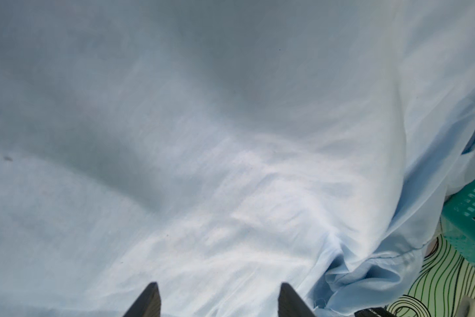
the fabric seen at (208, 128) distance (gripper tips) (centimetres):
7.0
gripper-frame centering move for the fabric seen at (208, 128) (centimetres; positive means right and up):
-0.3, 5.4
